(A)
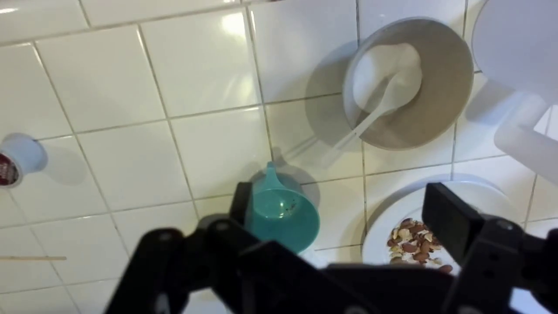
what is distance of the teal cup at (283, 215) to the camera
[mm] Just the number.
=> 423
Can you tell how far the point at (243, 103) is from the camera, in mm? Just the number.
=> 365
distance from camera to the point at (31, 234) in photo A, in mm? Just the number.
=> 428
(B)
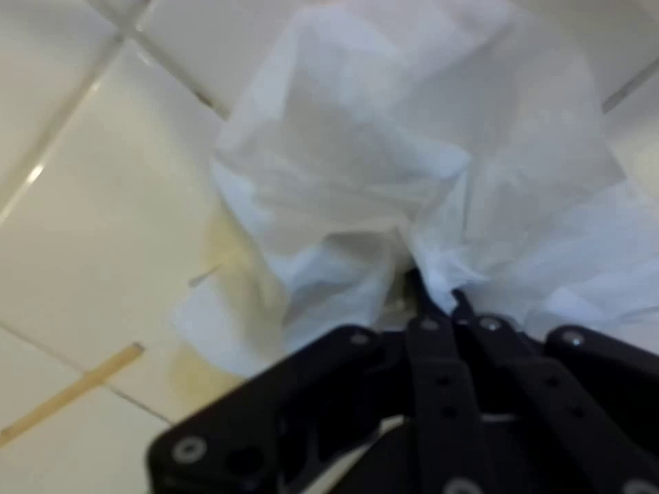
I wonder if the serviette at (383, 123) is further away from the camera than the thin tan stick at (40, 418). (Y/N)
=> N
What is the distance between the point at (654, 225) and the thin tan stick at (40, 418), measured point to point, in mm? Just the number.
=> 229
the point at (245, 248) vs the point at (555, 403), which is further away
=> point at (245, 248)
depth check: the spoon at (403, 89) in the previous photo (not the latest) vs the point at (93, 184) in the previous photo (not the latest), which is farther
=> point at (93, 184) in the previous photo (not the latest)
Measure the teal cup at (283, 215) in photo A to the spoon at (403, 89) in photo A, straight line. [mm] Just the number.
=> 213
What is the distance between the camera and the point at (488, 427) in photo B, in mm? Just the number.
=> 92
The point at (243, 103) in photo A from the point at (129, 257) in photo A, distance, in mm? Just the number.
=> 277
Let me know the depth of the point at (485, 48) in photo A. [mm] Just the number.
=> 345
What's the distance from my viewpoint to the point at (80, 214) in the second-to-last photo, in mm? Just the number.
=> 417
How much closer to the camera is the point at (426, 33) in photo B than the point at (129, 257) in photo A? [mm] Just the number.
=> 321
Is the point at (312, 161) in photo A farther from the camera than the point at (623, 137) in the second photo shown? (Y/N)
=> Y
